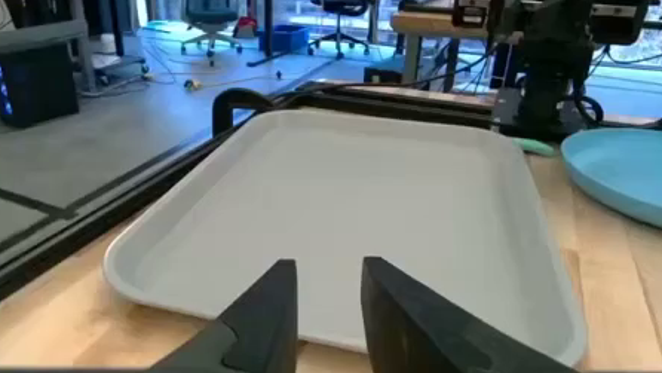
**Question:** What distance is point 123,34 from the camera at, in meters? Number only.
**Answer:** 4.621

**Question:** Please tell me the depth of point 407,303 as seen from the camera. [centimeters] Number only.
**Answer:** 8.1

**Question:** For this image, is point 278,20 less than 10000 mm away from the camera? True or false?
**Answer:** True

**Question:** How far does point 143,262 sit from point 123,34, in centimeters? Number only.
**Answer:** 488.8

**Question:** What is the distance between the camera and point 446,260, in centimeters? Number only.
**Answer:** 42.3

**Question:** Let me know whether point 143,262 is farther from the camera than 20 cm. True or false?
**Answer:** True

